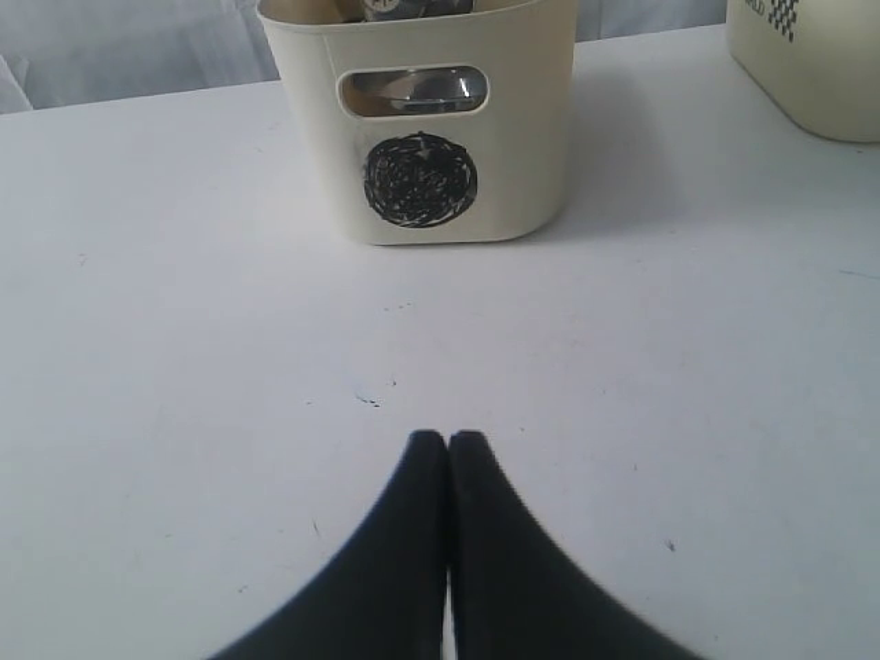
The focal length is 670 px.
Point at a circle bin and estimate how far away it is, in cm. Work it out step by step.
Position in the image: (420, 151)
Opposite edges: (299, 122), (568, 122)
Apparent size = 568 − 299 = 269 px
Real size ≈ 15.4 cm
Depth = focal length × real size / apparent size = 670 × 15.4 / 269 = 38.4 cm
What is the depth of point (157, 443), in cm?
32.6
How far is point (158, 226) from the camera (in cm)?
49.1
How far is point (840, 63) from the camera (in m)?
0.43
